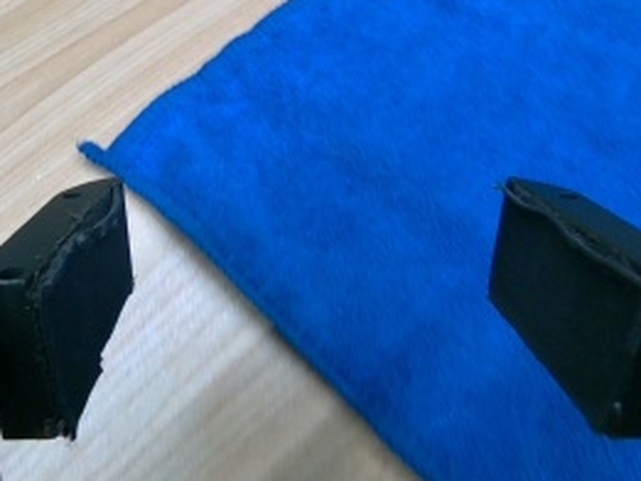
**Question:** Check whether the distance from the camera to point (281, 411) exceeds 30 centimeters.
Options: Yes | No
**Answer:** No

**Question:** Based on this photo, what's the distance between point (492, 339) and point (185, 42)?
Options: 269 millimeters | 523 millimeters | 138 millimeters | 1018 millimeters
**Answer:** 138 millimeters

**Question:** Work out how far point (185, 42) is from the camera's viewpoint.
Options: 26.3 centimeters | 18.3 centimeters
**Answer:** 18.3 centimeters

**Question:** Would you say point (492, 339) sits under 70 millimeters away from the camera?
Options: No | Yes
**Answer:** No

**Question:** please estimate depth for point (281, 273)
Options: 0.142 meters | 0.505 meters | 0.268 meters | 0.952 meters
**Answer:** 0.142 meters

